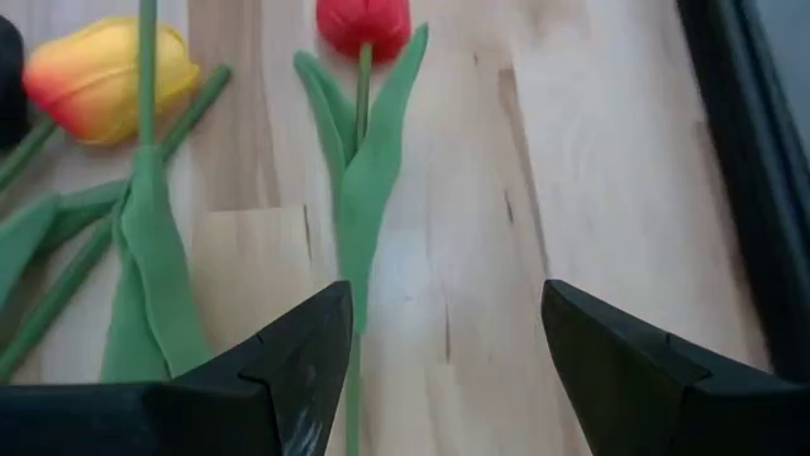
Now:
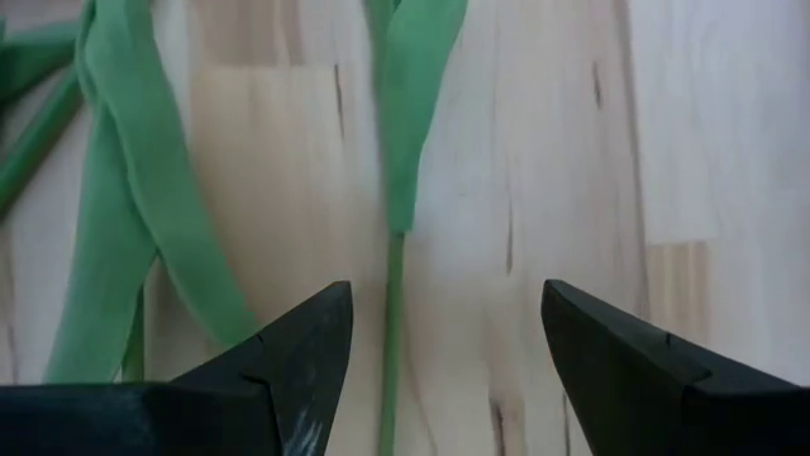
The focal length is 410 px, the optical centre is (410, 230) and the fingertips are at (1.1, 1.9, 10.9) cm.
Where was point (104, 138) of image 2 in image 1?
[130, 281]
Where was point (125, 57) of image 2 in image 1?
[149, 220]
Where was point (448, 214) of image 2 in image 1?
[396, 315]
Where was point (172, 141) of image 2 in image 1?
[179, 275]
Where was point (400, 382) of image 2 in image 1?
[360, 452]
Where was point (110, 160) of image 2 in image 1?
[132, 296]
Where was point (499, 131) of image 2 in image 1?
[434, 246]
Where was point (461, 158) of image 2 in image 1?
[405, 270]
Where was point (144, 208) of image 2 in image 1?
[156, 330]
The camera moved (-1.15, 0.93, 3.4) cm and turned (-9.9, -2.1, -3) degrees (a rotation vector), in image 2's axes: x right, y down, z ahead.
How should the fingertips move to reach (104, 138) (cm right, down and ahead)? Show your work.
Match in image 1: (130, 281)
Lens distortion: small
Without the rotation = (130, 281) rotated by (9.9, 2.1, 3) degrees = (152, 196)
Shift in y = 196 - 138 = 58 px
Pixels from centre = 196 - 230 = -34 px
Depth = (focal length * move down - pixels from centre * move ahead) / shift = (410 * 0.93 - (-34) * 3.4) / 58 = (381.3 - (-115.6)) / 58 = 496.9 / 58 = 8.6 cm
Right of the camera = (x - centre x) * depth / focal length = (104 - 410) * 8.6 / 410 = -6.4 cm
Down from the camera = (y - centre y) * depth / focal length = (138 - 230) * 8.6 / 410 = -1.9 cm
From the fingertips = (right, down, depth) - fingertips = (-6.4, -1.9, 8.6) - (1.1, 1.9, 10.9) = (-7.5, -3.8, -2.3) cm
Between the fingers? no
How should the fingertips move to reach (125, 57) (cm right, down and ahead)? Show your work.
Match in image 1: (149, 220)
Lens distortion: small
Without the rotation = (149, 220) rotated by (9.9, 2.1, 3) degrees = (167, 136)
Shift in y = 136 - 57 = 79 px
Pixels from centre = 136 - 230 = -94 px
Depth = (focal length * move down - pixels from centre * move ahead) / shift = (410 * 0.93 - (-94) * 3.4) / 79 = (381.3 - (-319.6)) / 79 = 700.9 / 79 = 8.9 cm
Right of the camera = (x - centre x) * depth / focal length = (125 - 410) * 8.9 / 410 = -6.2 cm
Down from the camera = (y - centre y) * depth / focal length = (57 - 230) * 8.9 / 410 = -3.8 cm
From the fingertips = (right, down, depth) - fingertips = (-6.2, -3.8, 8.9) - (1.1, 1.9, 10.9) = (-7.3, -5.7, -2.0) cm
Between the fingers? no
